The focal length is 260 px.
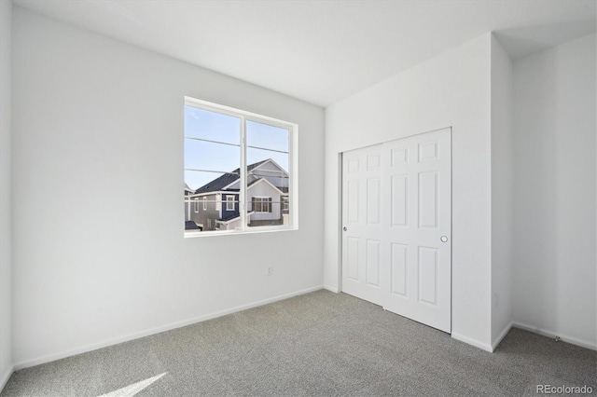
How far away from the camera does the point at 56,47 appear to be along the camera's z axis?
2.15m

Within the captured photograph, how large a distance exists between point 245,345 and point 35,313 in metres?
1.67

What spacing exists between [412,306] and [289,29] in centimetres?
302

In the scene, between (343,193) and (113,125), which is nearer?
(113,125)

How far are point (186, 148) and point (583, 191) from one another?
152 inches

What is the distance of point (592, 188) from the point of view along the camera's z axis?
7.65 feet

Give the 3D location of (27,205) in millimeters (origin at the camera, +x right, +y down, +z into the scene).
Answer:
(-2089, 54, 2031)

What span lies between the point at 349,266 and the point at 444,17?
2920 mm

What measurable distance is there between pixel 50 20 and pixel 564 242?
4884mm

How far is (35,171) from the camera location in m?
2.06

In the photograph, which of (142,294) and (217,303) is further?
(217,303)

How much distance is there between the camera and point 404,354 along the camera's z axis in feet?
7.30

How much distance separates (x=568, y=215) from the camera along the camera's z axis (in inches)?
96.7

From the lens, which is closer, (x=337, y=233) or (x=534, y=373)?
(x=534, y=373)

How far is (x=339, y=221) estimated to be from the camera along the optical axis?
3812 millimetres

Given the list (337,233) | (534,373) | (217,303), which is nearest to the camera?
(534,373)

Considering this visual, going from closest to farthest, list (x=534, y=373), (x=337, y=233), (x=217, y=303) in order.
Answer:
1. (x=534, y=373)
2. (x=217, y=303)
3. (x=337, y=233)

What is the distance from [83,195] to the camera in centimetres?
224

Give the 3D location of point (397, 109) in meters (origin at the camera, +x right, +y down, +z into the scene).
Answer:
(1.13, -1.02, 3.01)

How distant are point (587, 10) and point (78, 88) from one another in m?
4.11

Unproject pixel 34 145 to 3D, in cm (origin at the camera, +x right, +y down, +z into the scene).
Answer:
(-206, -41, 206)

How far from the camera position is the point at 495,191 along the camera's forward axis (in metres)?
2.37

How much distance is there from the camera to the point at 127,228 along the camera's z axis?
2.43m
